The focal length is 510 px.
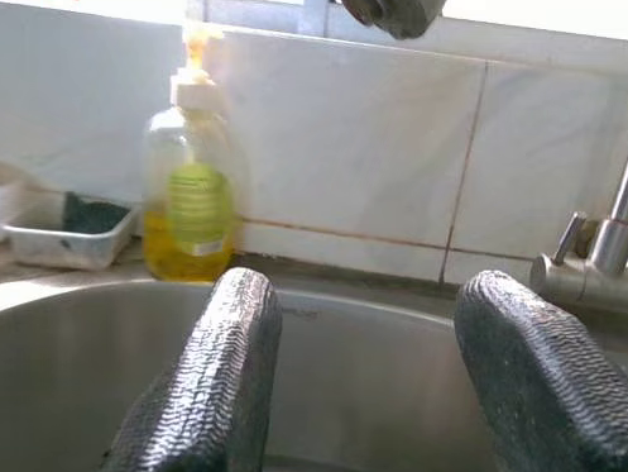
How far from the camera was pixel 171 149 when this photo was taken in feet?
1.260

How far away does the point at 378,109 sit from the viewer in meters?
0.422

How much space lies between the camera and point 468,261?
45.7 centimetres

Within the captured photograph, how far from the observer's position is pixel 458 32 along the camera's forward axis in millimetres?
450

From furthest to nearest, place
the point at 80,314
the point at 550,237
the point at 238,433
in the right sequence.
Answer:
the point at 550,237, the point at 80,314, the point at 238,433

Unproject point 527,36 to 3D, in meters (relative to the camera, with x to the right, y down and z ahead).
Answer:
(0.190, -0.177, 0.447)

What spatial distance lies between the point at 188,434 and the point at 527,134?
16.65 inches

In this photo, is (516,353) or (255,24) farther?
(255,24)

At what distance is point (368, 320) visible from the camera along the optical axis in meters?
0.416

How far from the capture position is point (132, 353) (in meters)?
0.407

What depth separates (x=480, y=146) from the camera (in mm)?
424

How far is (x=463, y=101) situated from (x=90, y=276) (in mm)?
332

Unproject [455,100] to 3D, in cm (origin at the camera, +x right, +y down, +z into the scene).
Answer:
(11.6, -11.1, 41.5)

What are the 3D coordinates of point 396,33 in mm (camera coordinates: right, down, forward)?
(32, -78, 196)

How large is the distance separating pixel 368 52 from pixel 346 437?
1.083ft

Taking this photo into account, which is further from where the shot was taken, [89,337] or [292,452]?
[292,452]

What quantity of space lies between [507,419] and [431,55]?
37.9 centimetres

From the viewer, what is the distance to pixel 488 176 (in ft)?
1.417

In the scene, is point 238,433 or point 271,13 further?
point 271,13

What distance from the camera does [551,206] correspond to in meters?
0.435

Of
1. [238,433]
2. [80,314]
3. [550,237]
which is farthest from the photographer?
[550,237]

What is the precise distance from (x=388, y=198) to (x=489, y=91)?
4.72 inches

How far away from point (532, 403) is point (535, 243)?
1.353 ft
